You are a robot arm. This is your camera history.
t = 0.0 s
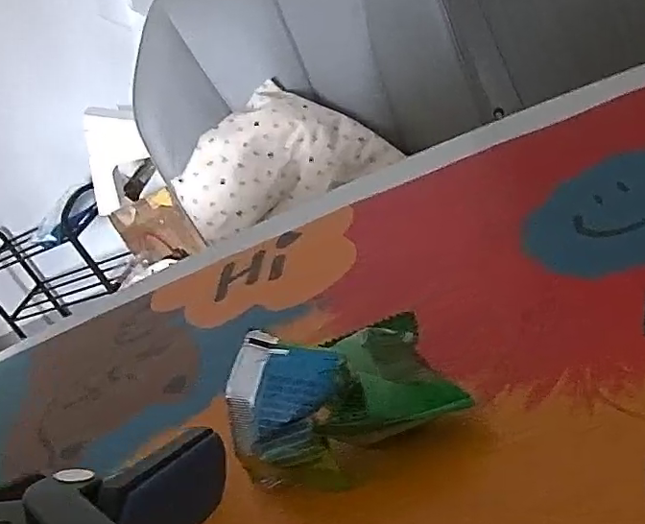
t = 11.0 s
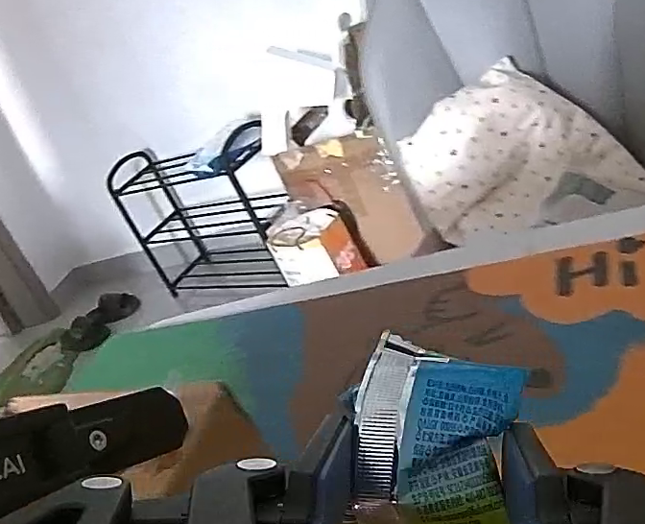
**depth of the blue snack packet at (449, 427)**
Close to 13.1cm.

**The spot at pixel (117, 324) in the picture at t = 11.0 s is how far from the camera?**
It's roughly 252.7cm from the lens.

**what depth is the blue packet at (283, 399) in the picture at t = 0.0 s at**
Approximately 24.0cm.

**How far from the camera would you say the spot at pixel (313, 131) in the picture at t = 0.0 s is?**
Roughly 92.3cm from the viewpoint.

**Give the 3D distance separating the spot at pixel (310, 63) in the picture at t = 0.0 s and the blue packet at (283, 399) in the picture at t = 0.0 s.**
Approximately 80.4cm.

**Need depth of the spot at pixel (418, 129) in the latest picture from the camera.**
About 96.2cm from the camera.

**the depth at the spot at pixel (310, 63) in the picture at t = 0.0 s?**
About 97.8cm.

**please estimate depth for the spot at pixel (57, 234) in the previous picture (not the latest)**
It's 190.6cm away.

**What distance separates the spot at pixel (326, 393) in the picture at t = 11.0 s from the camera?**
Around 42.6cm.

